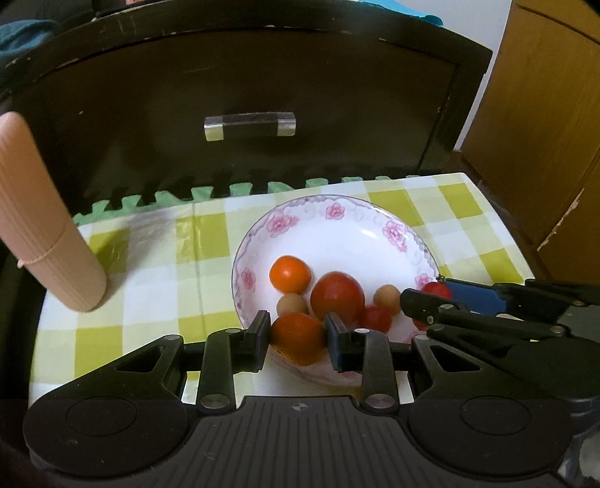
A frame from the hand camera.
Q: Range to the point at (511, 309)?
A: roughly 0.135 metres
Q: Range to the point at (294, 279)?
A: roughly 0.224 metres
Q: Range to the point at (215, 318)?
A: roughly 0.231 metres
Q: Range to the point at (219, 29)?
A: roughly 0.178 metres
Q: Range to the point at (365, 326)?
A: roughly 0.214 metres
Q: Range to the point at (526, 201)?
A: roughly 0.586 metres
